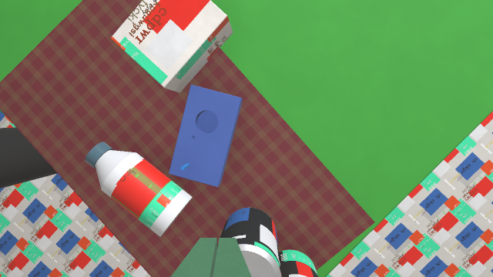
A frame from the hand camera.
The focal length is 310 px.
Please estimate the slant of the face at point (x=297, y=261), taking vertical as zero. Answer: About 0 deg.
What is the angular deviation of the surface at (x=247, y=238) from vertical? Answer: About 0 deg.
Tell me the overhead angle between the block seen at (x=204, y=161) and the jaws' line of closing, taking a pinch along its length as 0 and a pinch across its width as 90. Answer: About 75 deg.
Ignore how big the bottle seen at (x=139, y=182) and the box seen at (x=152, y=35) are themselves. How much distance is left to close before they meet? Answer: About 86 mm.
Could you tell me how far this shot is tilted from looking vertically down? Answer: About 5 deg.
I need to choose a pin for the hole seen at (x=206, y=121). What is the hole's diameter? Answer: About 27 mm.
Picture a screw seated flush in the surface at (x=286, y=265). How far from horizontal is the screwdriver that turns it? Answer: About 0 deg.
